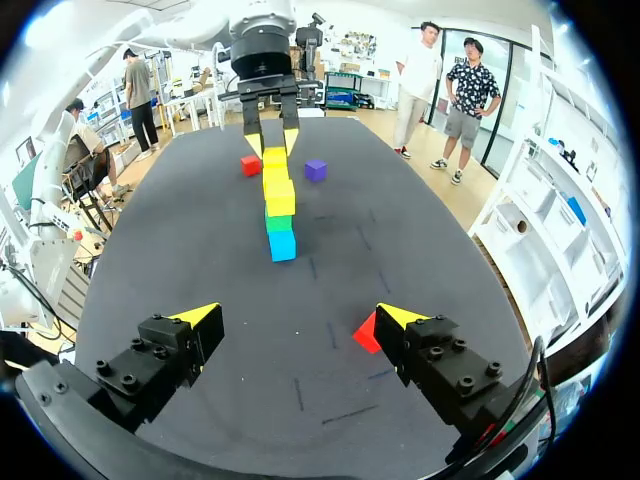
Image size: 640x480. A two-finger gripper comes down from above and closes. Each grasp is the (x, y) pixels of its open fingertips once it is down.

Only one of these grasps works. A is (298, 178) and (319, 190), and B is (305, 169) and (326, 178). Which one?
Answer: B

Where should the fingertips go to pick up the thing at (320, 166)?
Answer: [[303, 179], [328, 168]]

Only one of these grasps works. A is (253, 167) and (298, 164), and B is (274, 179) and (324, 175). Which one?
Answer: A

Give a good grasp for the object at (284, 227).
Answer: [[257, 195], [297, 191]]

